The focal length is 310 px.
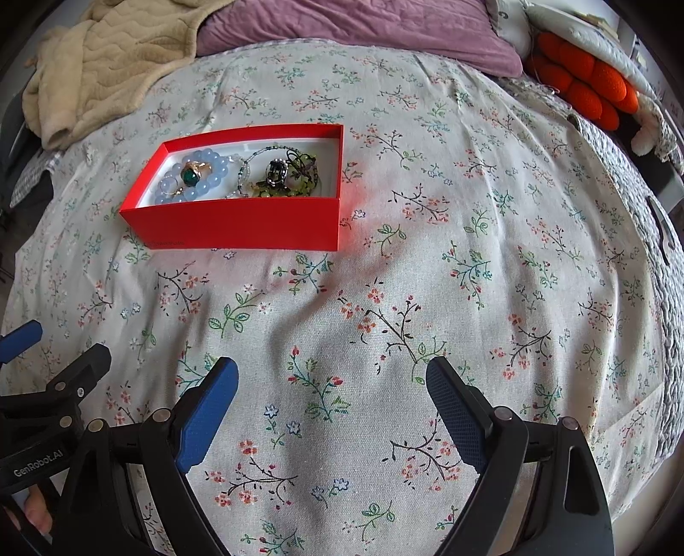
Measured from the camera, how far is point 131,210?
0.16m

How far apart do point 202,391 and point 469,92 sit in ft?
1.53

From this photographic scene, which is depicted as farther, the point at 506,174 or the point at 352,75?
the point at 352,75

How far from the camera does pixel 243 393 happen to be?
0.524 feet

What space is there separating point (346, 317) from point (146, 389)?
163 millimetres

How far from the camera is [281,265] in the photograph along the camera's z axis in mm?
196

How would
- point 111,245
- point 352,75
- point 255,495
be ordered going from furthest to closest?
point 352,75, point 111,245, point 255,495

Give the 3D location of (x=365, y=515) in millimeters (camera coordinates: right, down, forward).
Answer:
(20, 140, 118)

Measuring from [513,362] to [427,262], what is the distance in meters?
0.10

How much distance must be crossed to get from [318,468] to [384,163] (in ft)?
0.86

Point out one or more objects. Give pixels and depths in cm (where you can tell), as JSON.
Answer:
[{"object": "green stone", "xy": [191, 174], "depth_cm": 17.8}, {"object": "pale blue bead bracelet", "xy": [213, 177]}, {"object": "thin silver chain", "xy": [246, 170]}, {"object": "red open box", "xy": [240, 223], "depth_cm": 17.4}, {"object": "purple pillow", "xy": [354, 30]}, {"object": "beige blanket", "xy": [102, 59]}]

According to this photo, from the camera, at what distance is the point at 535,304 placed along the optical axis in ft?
0.57

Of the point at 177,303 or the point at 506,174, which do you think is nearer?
the point at 177,303

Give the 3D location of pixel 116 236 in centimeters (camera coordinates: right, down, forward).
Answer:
(-22.6, -5.6, 20.2)

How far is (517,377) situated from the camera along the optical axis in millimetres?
152

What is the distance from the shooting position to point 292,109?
280mm

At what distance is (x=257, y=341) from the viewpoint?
0.17 m

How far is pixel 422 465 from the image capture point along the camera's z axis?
0.13 metres
